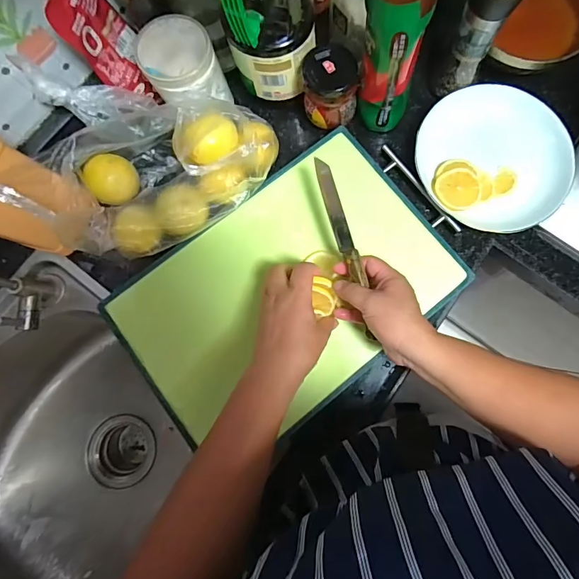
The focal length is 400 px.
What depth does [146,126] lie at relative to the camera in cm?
48.9

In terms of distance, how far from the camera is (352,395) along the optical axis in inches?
19.65

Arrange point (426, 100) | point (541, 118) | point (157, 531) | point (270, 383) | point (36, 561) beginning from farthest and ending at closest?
point (36, 561)
point (426, 100)
point (541, 118)
point (270, 383)
point (157, 531)

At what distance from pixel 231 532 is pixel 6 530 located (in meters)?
0.553

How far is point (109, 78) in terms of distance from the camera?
0.481 meters

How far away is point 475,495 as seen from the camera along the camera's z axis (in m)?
0.260

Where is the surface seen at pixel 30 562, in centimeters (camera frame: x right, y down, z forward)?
(-37.5, 39.7, 69.5)

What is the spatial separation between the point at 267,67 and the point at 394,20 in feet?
0.541

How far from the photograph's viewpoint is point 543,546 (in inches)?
8.30

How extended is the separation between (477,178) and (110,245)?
1.460 feet

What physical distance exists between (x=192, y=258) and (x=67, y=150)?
0.178 m

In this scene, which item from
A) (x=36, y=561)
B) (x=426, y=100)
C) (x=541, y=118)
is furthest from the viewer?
(x=36, y=561)

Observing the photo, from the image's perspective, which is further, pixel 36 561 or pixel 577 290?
pixel 36 561

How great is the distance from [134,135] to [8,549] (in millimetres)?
636

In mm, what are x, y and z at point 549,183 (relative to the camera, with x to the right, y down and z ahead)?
(331, -135, 464)

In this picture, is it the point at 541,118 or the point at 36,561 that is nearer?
the point at 541,118

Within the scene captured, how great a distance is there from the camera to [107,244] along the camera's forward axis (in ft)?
1.569

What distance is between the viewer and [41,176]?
0.453 meters

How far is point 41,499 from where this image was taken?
0.732 meters

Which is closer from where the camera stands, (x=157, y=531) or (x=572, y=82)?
(x=157, y=531)

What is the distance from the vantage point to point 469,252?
49.4cm

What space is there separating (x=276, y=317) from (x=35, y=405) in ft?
1.740

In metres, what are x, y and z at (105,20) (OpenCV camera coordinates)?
(-0.204, -0.305, 0.449)
